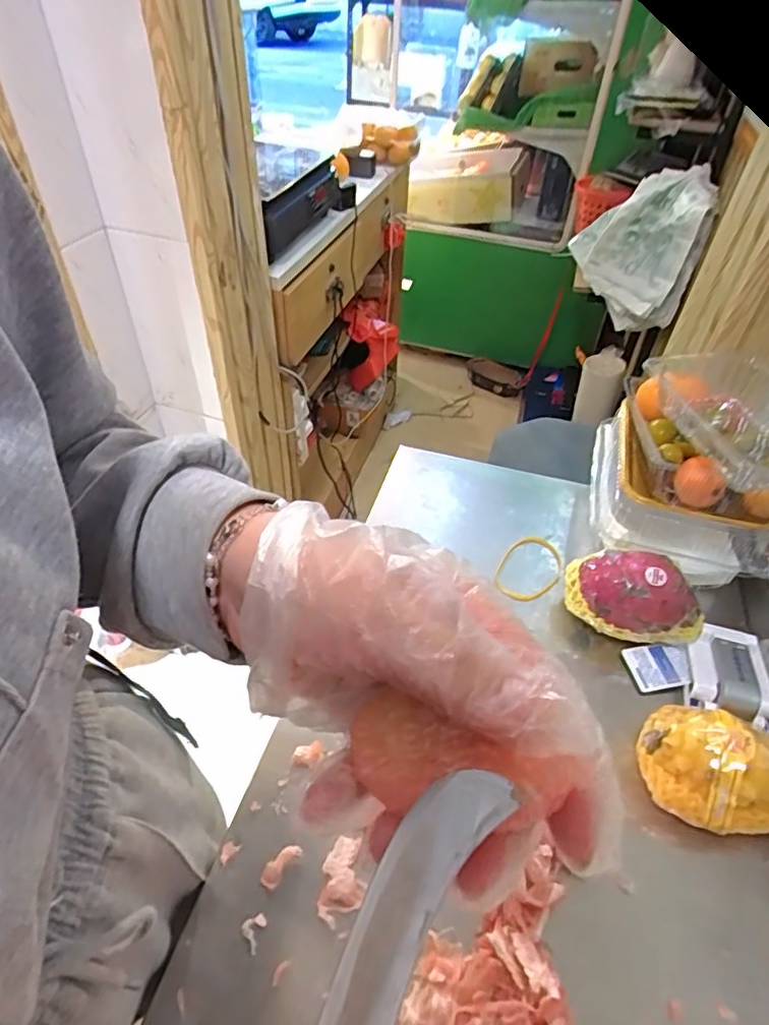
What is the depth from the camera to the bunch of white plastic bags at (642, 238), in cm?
133.2
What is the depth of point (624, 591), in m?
0.525
